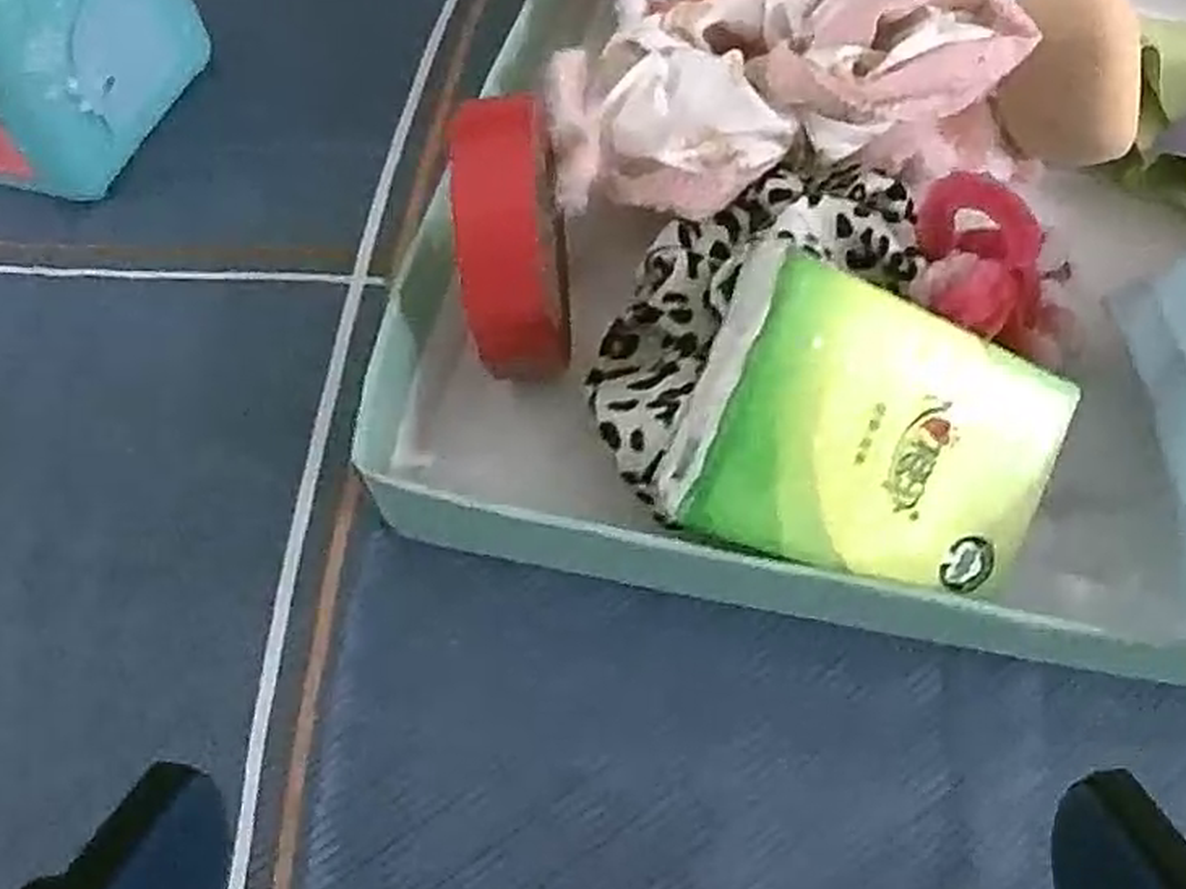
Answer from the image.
To pan the camera from the green tissue pack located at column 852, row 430 toward the red tape roll, which way should it turn, right or left?
=> left
Scanning the photo from top to bottom, do you reach the green tissue pack before the red tape roll?
=> no
One person says the red tape roll is left of the green tissue pack in the camera view; another says right. Which word did the mistaken person use: right or left?
=> right
